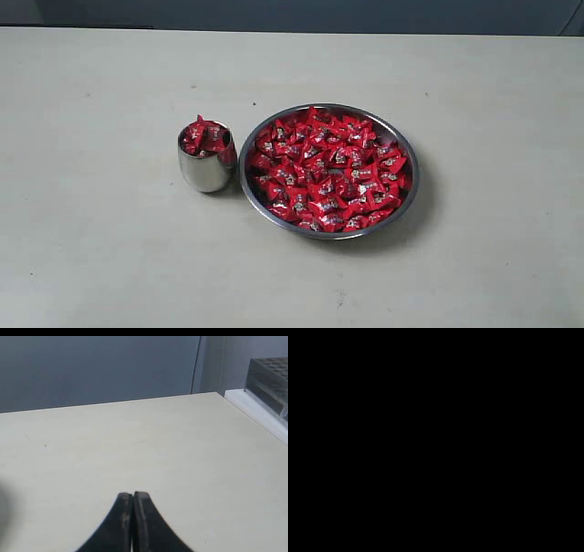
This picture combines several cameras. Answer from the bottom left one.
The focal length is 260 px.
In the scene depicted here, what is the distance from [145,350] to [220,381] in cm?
32.8

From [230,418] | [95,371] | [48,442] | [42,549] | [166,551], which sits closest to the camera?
[166,551]

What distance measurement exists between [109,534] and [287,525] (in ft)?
1.11

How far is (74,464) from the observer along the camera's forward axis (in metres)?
0.46

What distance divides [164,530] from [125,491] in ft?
1.06

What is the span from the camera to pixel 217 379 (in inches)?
41.08

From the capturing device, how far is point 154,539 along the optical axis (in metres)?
0.08

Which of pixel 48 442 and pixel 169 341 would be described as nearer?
pixel 48 442

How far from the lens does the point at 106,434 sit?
1.777 ft

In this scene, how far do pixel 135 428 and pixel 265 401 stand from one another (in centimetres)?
30.0

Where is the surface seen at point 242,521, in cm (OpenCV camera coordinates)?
(12.8, 10.1, 35.5)

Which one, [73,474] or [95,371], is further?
[95,371]

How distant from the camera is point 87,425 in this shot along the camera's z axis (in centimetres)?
57.2

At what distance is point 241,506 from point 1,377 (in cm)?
78.0

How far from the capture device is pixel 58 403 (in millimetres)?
913

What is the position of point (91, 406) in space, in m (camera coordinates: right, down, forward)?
(-0.132, -0.093, 0.656)

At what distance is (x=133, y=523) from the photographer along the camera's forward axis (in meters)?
0.09

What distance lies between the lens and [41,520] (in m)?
0.35

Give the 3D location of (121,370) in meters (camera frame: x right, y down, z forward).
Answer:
(-0.078, -0.257, 0.922)

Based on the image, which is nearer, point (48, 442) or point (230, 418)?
point (48, 442)

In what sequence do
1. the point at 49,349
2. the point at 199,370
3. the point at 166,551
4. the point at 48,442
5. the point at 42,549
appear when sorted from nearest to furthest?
the point at 166,551, the point at 42,549, the point at 48,442, the point at 49,349, the point at 199,370

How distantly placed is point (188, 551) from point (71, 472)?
38.9 centimetres

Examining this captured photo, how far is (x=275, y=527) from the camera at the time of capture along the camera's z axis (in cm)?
34.7
